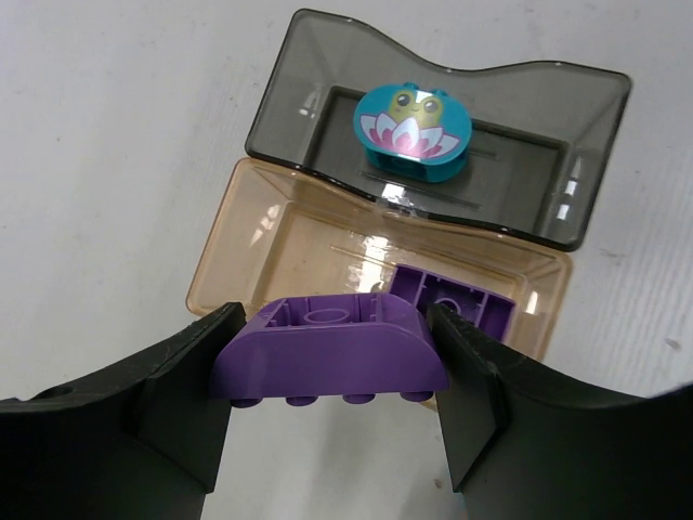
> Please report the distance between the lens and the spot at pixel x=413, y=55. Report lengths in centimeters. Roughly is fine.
Roughly 21 centimeters
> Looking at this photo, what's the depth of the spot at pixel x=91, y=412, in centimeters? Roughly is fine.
Roughly 6 centimeters
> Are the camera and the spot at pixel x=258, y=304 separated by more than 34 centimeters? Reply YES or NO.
NO
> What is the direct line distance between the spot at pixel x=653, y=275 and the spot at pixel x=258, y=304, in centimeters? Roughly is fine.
Roughly 22 centimeters
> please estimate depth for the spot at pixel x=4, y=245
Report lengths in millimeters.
Roughly 306 millimeters
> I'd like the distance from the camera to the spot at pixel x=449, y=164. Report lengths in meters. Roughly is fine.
Roughly 0.22 meters
